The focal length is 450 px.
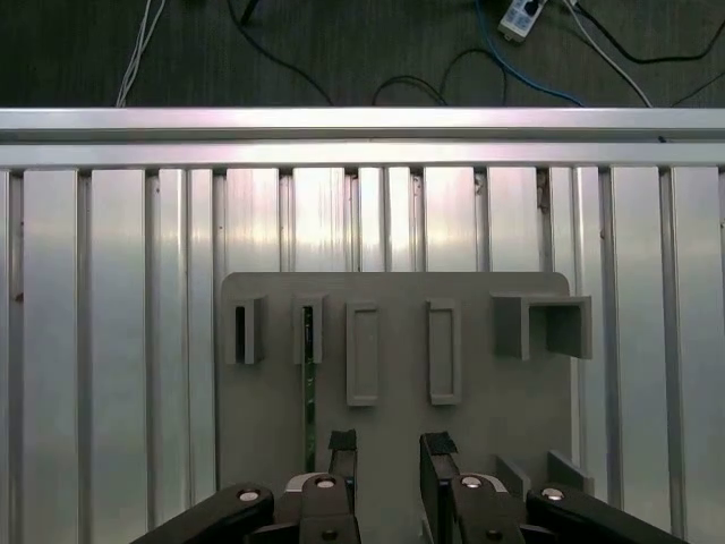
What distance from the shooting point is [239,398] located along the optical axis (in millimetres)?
259

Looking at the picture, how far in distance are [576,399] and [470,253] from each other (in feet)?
0.364

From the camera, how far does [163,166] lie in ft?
0.883

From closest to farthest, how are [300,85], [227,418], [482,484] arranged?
[482,484], [227,418], [300,85]

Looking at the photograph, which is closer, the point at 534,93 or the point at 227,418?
the point at 227,418

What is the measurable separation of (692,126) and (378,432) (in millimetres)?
274

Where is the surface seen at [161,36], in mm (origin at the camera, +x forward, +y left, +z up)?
(1102, 494, 600)

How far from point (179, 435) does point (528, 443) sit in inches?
8.11

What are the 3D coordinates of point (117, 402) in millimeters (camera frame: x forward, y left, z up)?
(261, 143, -73)

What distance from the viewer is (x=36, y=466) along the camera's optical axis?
257 millimetres

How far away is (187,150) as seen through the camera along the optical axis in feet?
0.880

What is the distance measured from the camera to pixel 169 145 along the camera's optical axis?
0.268 m

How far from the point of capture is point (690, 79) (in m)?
1.183

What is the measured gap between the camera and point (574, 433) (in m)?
0.273

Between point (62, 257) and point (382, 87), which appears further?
point (382, 87)

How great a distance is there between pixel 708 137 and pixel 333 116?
24.4 centimetres

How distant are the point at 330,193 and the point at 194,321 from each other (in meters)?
0.111

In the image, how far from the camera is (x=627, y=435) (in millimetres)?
275

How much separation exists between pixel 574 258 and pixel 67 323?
309mm

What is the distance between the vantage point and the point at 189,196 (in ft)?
0.884

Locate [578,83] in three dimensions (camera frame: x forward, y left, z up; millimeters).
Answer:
(1156, -566, 508)

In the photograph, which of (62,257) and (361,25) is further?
(361,25)

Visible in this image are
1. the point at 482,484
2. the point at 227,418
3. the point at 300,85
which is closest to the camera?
the point at 482,484
